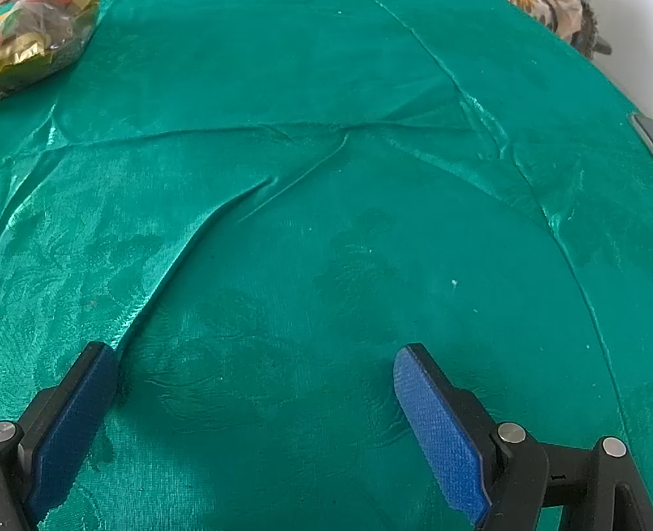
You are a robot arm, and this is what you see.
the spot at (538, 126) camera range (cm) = 22
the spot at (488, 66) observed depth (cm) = 26
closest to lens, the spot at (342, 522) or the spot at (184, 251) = spot at (342, 522)
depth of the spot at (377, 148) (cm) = 18
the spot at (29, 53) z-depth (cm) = 16
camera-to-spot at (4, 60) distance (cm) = 15
